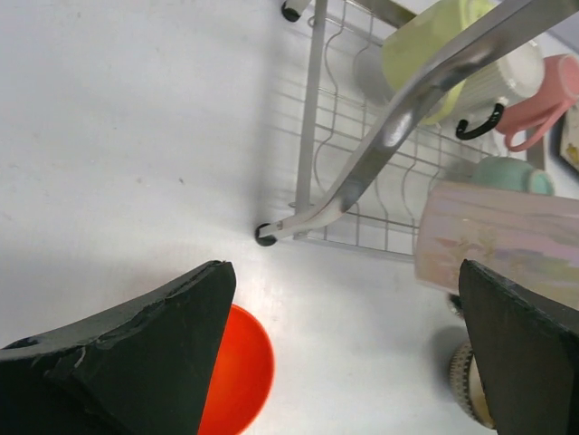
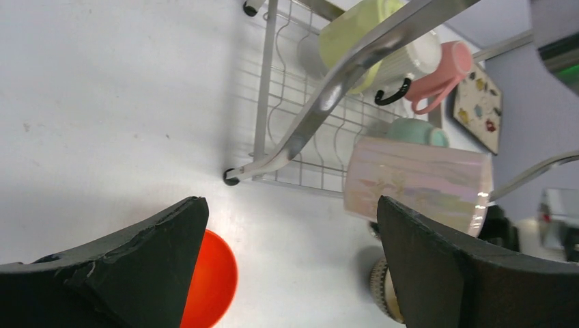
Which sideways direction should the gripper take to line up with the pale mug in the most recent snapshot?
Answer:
right
